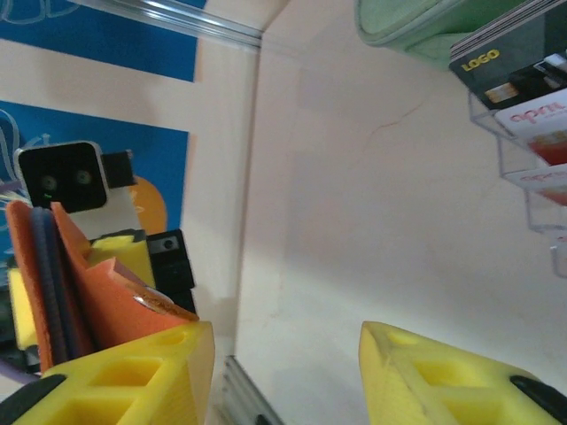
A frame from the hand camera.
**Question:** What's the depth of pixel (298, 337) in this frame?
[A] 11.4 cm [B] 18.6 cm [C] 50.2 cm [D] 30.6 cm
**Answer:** C

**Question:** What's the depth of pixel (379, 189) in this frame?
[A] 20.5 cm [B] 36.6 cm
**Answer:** B

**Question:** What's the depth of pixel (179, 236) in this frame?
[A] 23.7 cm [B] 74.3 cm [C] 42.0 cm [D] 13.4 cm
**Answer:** A

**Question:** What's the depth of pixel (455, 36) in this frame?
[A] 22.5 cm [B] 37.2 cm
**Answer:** A

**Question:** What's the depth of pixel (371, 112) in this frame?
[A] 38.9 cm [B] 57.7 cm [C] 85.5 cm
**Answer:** A

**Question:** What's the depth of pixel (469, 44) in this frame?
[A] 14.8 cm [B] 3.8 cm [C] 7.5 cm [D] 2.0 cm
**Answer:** A

